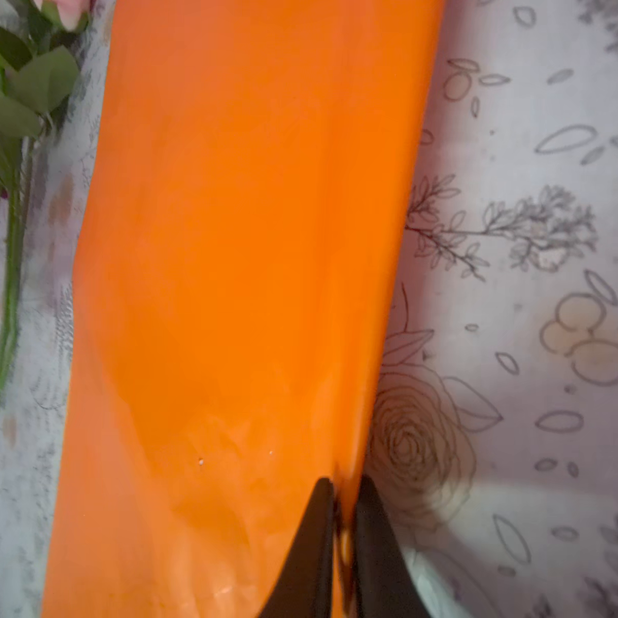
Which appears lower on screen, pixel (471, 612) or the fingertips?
pixel (471, 612)
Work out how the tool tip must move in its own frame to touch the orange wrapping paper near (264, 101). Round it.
3 centimetres left; 9 centimetres up; 8 centimetres forward
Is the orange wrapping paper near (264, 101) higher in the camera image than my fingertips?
yes
